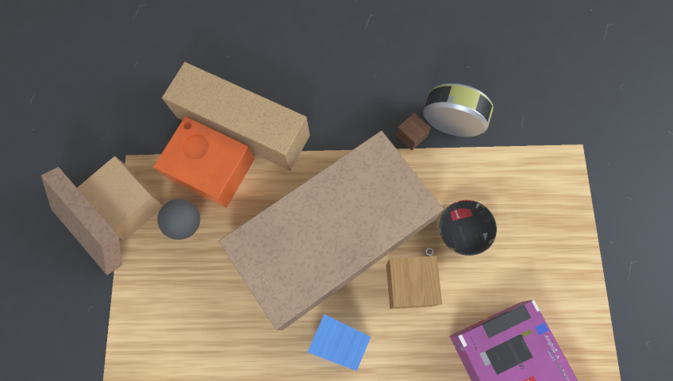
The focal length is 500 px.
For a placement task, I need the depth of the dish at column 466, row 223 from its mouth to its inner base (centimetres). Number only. 2.0
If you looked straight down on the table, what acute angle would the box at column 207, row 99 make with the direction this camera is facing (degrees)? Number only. 60
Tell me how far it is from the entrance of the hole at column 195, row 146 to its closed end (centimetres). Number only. 0.4
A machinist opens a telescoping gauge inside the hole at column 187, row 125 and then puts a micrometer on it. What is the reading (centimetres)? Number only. 1.1
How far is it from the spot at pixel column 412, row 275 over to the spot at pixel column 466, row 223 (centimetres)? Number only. 12.1
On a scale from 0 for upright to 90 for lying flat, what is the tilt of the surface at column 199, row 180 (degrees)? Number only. 90
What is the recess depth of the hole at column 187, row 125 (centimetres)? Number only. 0.6
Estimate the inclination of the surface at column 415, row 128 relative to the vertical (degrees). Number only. 90
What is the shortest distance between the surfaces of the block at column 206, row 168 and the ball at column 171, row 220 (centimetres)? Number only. 1.6
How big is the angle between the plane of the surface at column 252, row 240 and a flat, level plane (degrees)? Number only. 0
